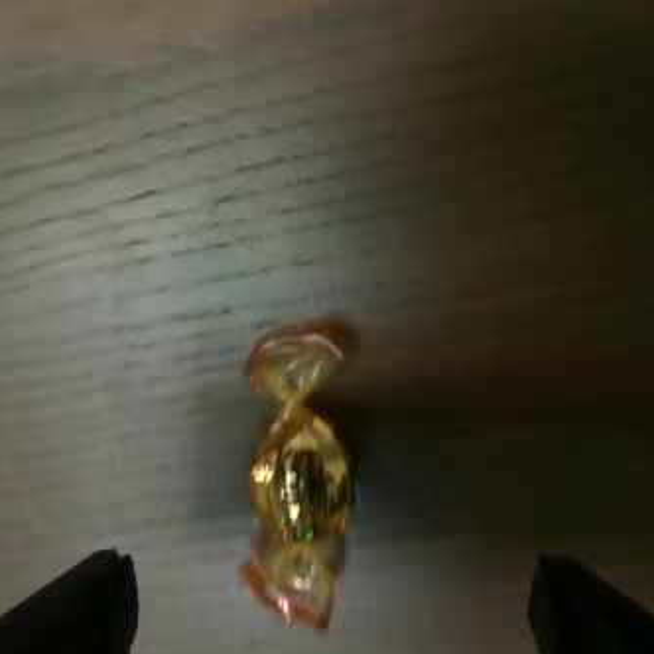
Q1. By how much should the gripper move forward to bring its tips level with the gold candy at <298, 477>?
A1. ~2.1 centimetres

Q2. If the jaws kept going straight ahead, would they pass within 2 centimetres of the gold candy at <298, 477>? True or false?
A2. True

